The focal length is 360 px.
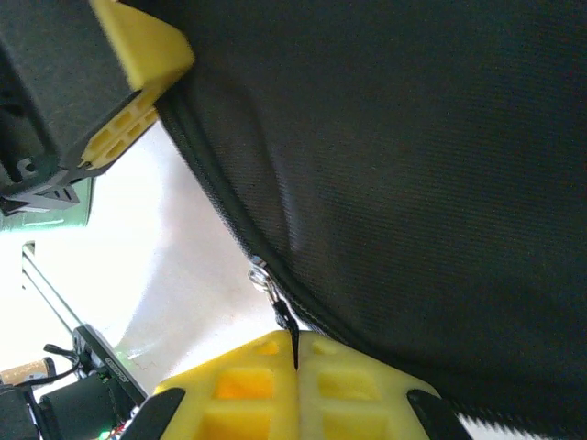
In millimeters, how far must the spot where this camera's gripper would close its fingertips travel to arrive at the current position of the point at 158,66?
113

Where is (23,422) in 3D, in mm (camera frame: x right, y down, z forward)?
(-232, 175, 310)

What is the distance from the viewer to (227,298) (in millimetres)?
262

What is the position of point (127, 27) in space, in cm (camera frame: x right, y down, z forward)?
(-5.9, -6.9, 12.8)

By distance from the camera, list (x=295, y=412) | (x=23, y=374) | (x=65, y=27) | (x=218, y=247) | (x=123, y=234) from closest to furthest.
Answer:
(x=295, y=412) < (x=65, y=27) < (x=218, y=247) < (x=123, y=234) < (x=23, y=374)

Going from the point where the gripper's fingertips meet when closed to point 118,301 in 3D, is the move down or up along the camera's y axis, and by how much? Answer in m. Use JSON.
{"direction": "down", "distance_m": 0.051}

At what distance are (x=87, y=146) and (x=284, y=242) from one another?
8.0cm

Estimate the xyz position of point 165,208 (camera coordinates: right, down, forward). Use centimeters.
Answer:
(-10.6, -1.0, 30.2)

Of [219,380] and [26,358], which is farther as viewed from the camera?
[26,358]

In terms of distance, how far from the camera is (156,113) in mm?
159

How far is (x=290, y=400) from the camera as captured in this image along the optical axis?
0.208 ft

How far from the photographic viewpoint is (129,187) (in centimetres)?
33.6

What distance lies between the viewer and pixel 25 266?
1.858ft

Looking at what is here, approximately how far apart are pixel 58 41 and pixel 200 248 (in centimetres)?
17.7

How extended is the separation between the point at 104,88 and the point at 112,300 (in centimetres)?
31.8

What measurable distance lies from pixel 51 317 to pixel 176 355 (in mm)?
319

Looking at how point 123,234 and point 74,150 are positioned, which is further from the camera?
point 123,234

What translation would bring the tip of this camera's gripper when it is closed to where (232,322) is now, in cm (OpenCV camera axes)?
(-4.4, 4.1, 16.8)

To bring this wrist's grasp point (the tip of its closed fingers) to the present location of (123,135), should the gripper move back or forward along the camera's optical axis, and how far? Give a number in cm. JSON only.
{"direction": "forward", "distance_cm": 5.4}

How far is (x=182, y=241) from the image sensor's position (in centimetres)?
29.2

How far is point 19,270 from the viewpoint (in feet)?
1.874

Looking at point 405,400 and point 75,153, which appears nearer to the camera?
point 405,400

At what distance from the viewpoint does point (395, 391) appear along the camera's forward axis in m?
0.065

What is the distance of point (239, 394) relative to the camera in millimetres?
74

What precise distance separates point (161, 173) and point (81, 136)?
0.182 meters

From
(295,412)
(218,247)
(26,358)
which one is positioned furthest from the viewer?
(26,358)
